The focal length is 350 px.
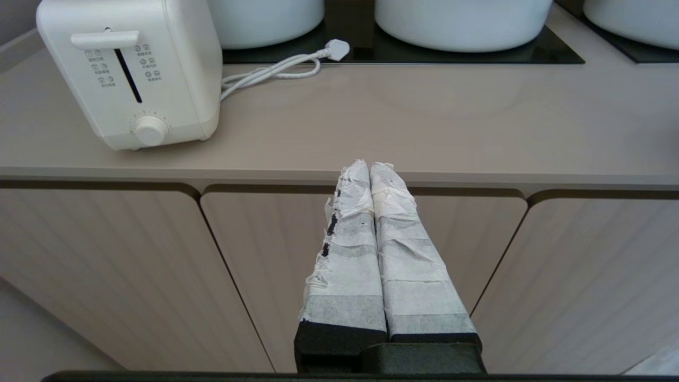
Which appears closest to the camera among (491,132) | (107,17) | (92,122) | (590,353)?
(107,17)

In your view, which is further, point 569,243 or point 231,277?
point 231,277

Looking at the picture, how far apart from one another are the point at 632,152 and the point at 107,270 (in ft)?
2.538

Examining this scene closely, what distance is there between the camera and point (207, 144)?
1.431ft

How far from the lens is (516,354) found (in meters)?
0.751

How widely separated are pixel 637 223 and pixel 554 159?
0.151m

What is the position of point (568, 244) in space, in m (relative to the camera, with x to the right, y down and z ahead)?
(0.314, 0.068, 0.475)

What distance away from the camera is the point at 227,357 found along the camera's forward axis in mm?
833

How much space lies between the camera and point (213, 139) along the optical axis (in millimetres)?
443

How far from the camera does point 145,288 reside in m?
0.605

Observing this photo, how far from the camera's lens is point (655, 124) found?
1.482ft

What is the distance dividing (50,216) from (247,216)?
28.1cm

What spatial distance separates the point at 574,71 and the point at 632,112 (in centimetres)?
12.2

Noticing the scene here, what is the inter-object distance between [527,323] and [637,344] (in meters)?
0.256

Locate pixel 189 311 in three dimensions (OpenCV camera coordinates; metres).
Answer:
(-0.290, 0.222, 0.659)

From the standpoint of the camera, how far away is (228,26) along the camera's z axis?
1.918 ft

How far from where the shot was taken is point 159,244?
0.508 meters

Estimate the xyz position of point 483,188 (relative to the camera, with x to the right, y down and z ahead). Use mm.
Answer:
(174, -9, 422)

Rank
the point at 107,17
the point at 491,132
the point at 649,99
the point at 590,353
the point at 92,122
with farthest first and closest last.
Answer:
the point at 590,353 > the point at 649,99 > the point at 491,132 > the point at 92,122 > the point at 107,17

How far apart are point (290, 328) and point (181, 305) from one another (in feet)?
0.693

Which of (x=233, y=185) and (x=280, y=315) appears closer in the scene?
(x=233, y=185)

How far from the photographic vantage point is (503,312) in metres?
0.615

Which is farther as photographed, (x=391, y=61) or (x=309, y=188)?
(x=391, y=61)
